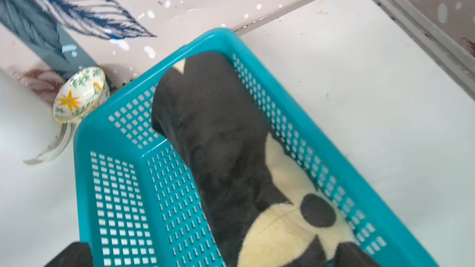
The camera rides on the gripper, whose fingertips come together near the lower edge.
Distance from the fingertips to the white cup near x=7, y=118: 44.4 cm.
